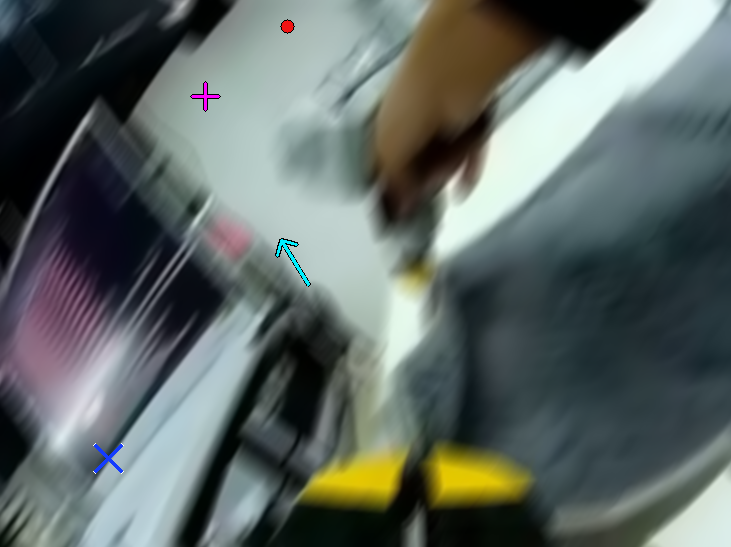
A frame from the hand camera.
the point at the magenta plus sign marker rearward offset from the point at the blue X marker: 2.24 m
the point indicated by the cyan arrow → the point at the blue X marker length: 2.44 m
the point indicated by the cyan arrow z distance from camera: 2.73 m
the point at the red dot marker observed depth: 2.50 m
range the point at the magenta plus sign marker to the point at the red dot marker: 0.76 m
